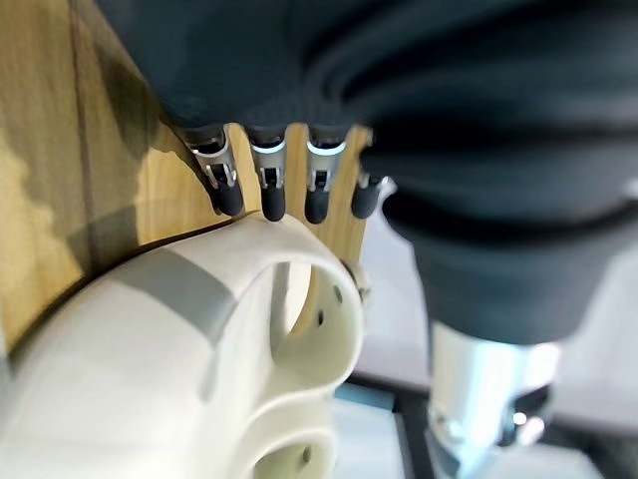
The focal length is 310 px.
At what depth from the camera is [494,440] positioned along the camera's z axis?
0.081m

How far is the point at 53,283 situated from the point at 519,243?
12.4 cm

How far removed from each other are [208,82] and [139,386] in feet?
0.288

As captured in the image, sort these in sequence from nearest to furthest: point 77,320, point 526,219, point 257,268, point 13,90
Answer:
1. point 526,219
2. point 13,90
3. point 77,320
4. point 257,268

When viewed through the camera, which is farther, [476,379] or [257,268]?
[257,268]

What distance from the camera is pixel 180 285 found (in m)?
0.114

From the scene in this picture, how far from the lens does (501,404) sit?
7.3 cm

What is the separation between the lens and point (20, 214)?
8.3cm

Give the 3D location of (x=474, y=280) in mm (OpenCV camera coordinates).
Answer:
(30, 4, 61)

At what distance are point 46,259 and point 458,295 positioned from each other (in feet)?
0.380

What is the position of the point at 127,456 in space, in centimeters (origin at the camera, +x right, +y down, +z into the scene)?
(-5.6, 5.6, 8.9)

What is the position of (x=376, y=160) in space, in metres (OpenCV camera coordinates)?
(0.011, -0.020, 0.062)

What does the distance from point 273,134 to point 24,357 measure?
0.102m

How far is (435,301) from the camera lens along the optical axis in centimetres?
8.6

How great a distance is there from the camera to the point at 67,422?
0.081 metres

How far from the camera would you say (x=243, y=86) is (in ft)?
0.208

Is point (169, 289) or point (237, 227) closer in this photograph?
point (169, 289)

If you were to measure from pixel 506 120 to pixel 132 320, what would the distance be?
112 mm

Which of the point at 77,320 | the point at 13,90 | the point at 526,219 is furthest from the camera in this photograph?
the point at 77,320

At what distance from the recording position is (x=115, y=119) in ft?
0.315

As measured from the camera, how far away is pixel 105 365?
0.299ft

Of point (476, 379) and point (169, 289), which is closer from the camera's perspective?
point (476, 379)

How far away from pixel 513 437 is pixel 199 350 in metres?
0.100
